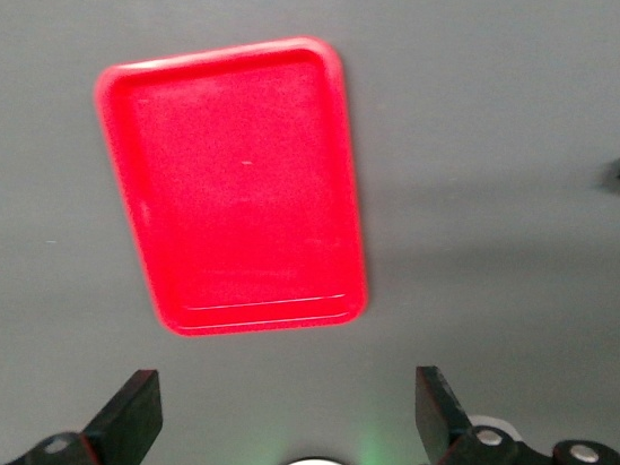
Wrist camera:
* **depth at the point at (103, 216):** 55 cm
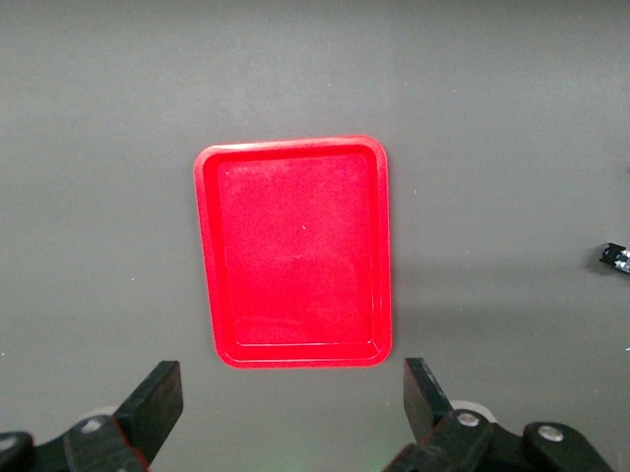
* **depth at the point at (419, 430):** 13 cm
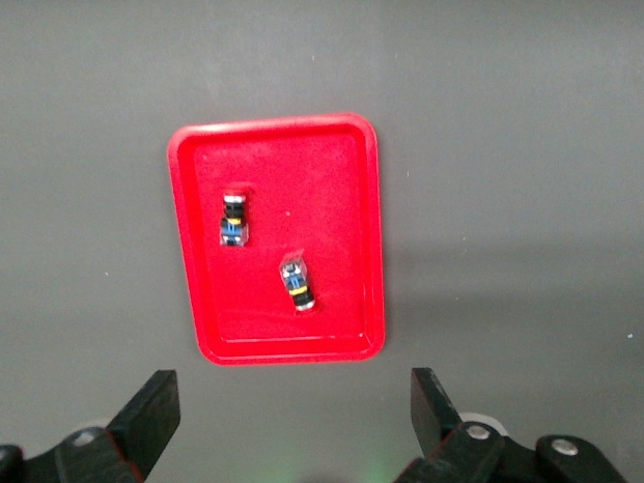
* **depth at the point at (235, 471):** 65 cm
